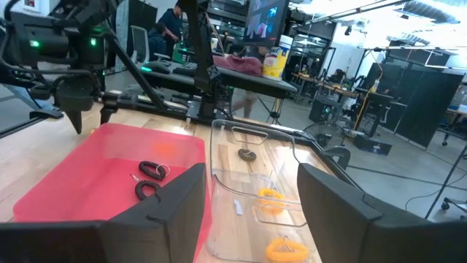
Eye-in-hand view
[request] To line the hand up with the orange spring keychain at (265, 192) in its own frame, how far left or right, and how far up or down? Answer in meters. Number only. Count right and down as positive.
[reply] +0.050, +0.211
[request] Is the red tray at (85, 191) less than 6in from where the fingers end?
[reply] No
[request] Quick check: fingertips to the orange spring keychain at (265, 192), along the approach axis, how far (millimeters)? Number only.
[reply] 290
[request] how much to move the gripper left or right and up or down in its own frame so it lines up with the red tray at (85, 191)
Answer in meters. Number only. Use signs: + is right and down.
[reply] -0.232, +0.148
